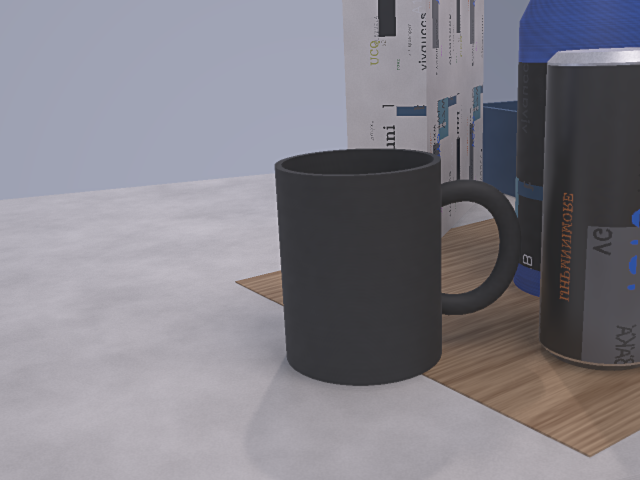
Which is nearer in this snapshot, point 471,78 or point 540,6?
point 540,6

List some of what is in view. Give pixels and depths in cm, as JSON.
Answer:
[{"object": "can", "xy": [592, 209], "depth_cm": 30.3}]

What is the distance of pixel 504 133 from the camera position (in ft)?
2.184

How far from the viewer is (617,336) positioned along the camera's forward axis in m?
0.313

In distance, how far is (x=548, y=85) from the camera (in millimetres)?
313

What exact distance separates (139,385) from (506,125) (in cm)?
44.3

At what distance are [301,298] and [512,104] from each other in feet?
1.604

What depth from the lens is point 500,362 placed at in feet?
1.099

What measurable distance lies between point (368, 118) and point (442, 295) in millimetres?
190

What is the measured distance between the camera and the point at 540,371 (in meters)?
0.324

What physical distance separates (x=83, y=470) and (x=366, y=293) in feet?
0.417

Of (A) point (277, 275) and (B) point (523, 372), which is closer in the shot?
(B) point (523, 372)

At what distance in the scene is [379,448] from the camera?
27.2 centimetres

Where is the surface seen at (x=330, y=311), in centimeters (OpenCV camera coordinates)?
(0.4, 3.0, 31.3)

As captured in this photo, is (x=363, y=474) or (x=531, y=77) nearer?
(x=363, y=474)

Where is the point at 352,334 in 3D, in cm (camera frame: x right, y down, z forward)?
(1.4, 4.0, 31.3)

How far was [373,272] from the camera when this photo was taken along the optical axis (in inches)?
12.04

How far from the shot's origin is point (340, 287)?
0.309 meters
